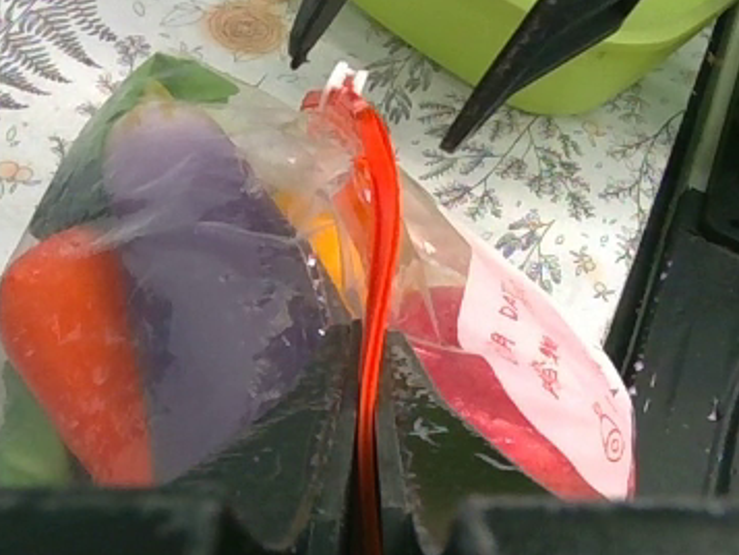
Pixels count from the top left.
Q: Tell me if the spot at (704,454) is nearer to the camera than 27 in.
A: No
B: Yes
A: B
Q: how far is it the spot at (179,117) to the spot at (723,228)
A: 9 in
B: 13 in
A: B
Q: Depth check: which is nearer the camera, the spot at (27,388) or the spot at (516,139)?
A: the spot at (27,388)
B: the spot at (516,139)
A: A
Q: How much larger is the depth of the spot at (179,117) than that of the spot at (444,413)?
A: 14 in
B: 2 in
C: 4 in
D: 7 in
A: C
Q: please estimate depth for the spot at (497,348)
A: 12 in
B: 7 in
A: B
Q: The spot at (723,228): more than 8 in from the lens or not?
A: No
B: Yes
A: B
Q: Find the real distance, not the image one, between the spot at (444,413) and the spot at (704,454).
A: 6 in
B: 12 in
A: B
